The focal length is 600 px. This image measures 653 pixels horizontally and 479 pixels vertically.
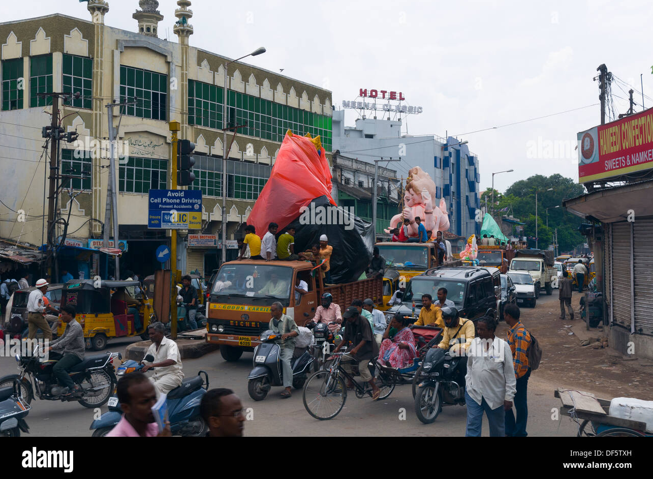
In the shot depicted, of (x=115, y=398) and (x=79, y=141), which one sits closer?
(x=115, y=398)

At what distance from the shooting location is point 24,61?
2869 cm

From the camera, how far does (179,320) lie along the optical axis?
603 inches

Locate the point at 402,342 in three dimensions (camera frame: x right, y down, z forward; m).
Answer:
(1.13, 1.53, 8.90)

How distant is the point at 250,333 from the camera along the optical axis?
11498mm

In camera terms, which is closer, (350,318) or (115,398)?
(115,398)

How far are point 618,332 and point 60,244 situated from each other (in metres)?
20.1

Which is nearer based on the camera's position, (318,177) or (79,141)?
(318,177)

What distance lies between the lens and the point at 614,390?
10.2 metres

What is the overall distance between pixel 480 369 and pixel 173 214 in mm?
8174

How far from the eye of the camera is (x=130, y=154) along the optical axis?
1196 inches

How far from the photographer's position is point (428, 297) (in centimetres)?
1014

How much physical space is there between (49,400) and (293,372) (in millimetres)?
3900

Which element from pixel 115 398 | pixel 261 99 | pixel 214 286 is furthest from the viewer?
pixel 261 99

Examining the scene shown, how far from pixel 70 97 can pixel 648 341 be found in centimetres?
2502

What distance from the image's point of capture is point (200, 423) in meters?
6.99

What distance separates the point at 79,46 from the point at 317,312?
23372mm

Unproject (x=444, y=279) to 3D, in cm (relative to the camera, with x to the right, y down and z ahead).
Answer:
(272, 93, 1377)

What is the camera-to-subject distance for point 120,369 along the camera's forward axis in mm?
7624

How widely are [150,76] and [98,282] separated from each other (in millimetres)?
19278

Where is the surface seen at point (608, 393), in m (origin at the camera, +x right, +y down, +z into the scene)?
(4.72, 2.58, 10.04)

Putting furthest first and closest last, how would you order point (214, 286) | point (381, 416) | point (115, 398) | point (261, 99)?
point (261, 99)
point (214, 286)
point (381, 416)
point (115, 398)

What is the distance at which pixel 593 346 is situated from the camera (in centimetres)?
1420
